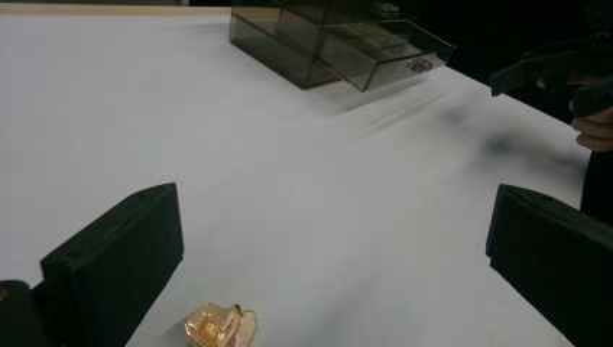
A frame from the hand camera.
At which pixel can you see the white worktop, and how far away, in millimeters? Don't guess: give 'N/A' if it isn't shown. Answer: column 275, row 165, 244mm
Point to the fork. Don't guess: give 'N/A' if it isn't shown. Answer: N/A
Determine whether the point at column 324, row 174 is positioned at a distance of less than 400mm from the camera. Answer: yes
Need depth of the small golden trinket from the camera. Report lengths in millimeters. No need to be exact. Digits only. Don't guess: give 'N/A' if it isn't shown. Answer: 138
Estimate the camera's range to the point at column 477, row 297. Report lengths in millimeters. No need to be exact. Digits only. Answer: 200
